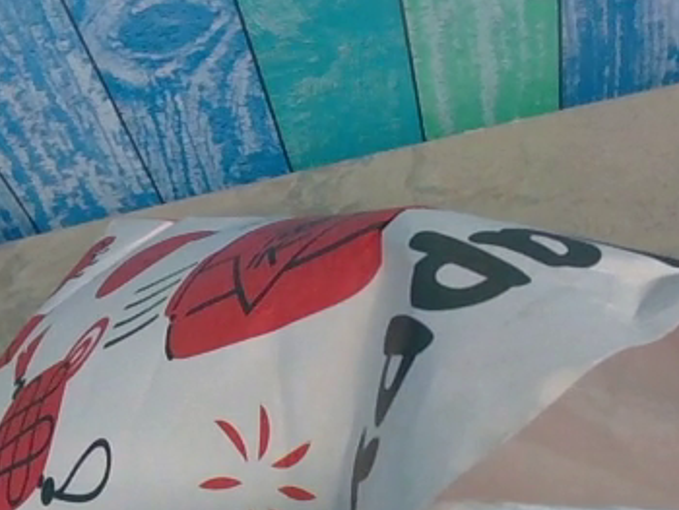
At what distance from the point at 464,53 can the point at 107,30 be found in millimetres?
219

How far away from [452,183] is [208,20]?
0.581ft

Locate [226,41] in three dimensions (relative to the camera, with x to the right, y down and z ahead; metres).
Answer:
(-0.069, -0.129, 0.469)

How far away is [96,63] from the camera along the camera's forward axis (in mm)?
470

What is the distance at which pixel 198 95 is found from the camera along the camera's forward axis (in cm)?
49.2

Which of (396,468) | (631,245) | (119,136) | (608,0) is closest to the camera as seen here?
(396,468)

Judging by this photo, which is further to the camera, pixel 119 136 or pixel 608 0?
pixel 119 136

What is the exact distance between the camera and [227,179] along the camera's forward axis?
536 mm

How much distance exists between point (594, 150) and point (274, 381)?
0.389 m

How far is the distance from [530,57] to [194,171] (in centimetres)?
23.7

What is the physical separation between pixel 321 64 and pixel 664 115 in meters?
0.217

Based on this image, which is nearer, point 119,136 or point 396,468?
point 396,468

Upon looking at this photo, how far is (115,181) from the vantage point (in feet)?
1.737

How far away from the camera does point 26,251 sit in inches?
20.52

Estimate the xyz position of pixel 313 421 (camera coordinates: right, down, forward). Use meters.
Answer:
(-0.004, 0.027, 0.120)

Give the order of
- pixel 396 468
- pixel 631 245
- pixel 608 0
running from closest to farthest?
pixel 396 468 → pixel 631 245 → pixel 608 0

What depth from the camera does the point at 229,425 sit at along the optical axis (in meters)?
0.129

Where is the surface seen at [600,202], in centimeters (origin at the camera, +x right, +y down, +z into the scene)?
(15.0, -3.0, 43.8)

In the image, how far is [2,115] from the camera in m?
0.487

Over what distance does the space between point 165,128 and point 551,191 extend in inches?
9.88

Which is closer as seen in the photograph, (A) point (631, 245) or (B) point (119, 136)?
(A) point (631, 245)

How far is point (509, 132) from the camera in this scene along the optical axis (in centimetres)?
49.8

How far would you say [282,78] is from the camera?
48.8 cm
